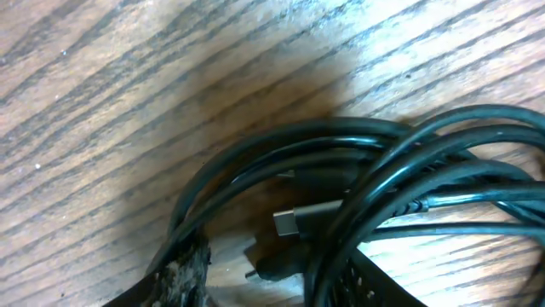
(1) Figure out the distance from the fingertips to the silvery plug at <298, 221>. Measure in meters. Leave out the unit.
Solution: 0.018
